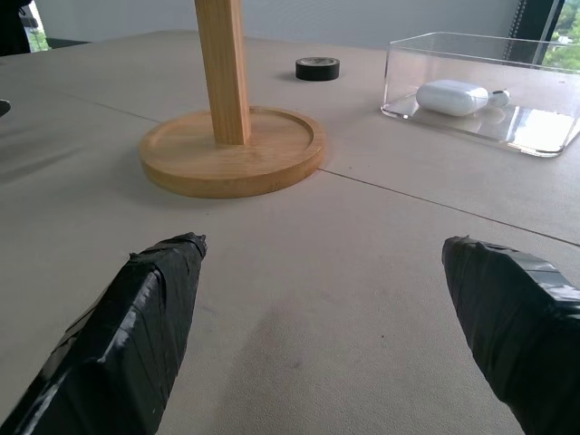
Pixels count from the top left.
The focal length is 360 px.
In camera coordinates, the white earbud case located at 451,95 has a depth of 312 millimetres.
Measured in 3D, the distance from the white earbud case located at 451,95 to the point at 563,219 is 168 millimetres.
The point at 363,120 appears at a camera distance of 309 millimetres.
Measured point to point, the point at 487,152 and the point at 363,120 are 101 millimetres apart.
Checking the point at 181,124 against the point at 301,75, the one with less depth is the point at 181,124.
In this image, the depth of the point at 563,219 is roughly 185 millimetres.
